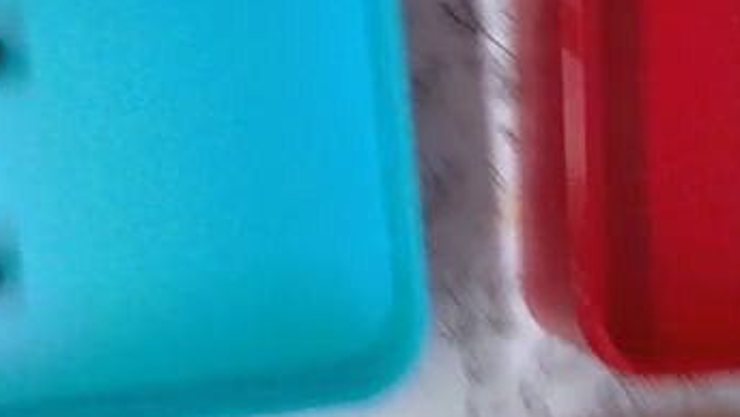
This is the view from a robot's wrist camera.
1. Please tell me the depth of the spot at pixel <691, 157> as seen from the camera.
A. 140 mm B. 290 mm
B
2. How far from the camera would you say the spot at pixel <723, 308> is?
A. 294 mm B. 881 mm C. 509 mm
A
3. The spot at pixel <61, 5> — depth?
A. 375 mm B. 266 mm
B
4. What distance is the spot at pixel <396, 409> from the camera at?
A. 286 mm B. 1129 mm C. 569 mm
A
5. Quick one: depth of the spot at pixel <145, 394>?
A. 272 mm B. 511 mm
A
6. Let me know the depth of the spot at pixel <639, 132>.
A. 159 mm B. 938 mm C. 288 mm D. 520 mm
C
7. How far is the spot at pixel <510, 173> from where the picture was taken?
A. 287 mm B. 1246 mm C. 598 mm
A
